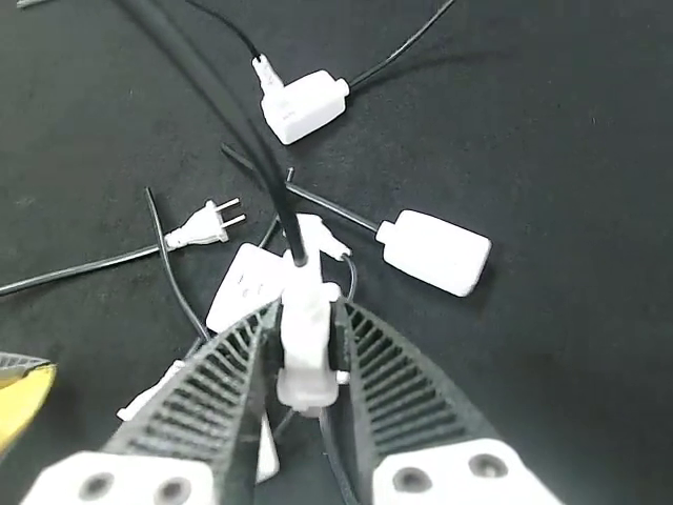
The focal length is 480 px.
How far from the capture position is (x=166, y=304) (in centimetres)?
26.9

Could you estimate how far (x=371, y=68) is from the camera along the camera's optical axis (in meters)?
0.319

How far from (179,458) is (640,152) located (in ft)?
0.963

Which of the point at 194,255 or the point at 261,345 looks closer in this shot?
the point at 261,345

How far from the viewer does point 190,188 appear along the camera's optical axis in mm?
302

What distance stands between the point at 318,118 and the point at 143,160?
0.119 metres

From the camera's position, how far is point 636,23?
0.315 metres

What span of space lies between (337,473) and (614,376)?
0.449ft

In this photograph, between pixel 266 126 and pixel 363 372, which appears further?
pixel 266 126

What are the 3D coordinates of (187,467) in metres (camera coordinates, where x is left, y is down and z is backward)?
(0.022, 0.034, -0.074)

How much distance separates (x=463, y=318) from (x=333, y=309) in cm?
13.6

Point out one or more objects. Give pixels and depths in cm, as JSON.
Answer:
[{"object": "black tabletop", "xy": [547, 126], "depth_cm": 28.8}, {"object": "held plug", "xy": [305, 348], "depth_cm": 12.2}, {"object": "white plug", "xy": [303, 374], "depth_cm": 12.5}, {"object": "outlet socket", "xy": [242, 285], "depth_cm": 24.5}]

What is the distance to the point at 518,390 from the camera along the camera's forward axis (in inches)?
8.92

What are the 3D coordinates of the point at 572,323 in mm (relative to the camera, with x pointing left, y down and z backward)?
(-119, 38, -237)

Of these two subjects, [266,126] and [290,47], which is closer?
[266,126]

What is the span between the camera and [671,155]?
0.270 m

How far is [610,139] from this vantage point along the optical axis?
279mm

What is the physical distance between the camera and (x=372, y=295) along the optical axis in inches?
10.09
